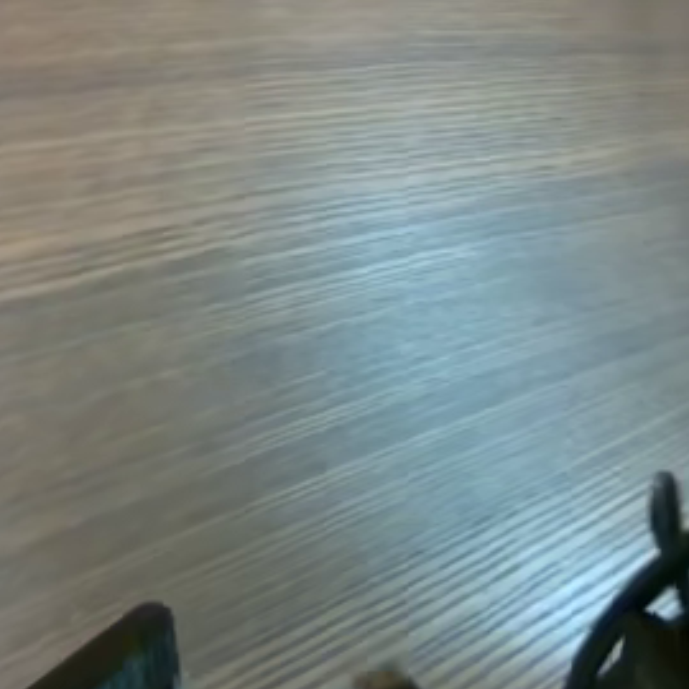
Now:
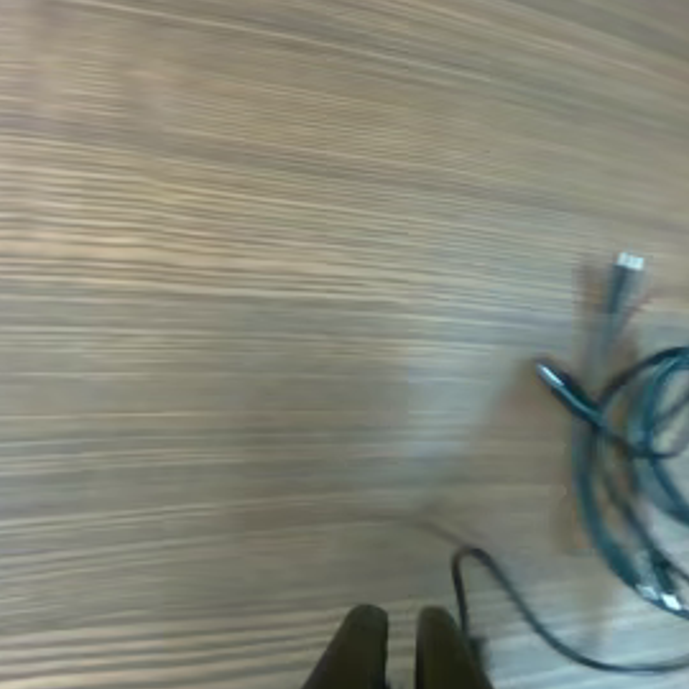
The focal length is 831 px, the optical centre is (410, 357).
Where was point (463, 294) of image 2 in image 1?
[321, 210]
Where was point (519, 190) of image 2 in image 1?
[367, 45]
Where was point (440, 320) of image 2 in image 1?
[298, 253]
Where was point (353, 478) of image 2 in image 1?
[230, 492]
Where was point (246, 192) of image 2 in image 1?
out of view
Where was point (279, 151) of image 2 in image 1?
[1, 69]
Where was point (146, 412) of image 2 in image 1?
out of view
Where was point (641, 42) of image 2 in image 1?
out of view
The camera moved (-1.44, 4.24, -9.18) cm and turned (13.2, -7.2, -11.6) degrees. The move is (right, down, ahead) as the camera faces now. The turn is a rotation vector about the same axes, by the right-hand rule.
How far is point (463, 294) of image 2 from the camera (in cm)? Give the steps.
Same point in image 1: (321, 210)
Lens distortion: small
Without the rotation = (321, 210) rotated by (-13.2, 7.2, 11.6) degrees = (438, 398)
Disparity in y = 398 - 294 = 104 px
Pixels from centre = 398 - 357 = 41 px
Depth = (focal length · move down - pixels from centre · move ahead) / disparity = (831 · 4.24 - 41 · (-9.18)) / 104 = (3523.44 - (-376.38)) / 104 = 3899.82 / 104 = 37.5 cm
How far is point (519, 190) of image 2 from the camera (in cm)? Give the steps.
Same point in image 1: (367, 45)
Lens distortion: small
Without the rotation = (367, 45) rotated by (-13.2, 7.2, 11.6) degrees = (513, 255)
Disparity in y = 255 - 190 = 65 px
Pixels from centre = 255 - 357 = -102 px
Depth = (focal length · move down - pixels from centre · move ahead) / disparity = (831 · 4.24 - (-102) · (-9.18)) / 65 = (3523.44 - 936.36) / 65 = 2587.08 / 65 = 39.8 cm
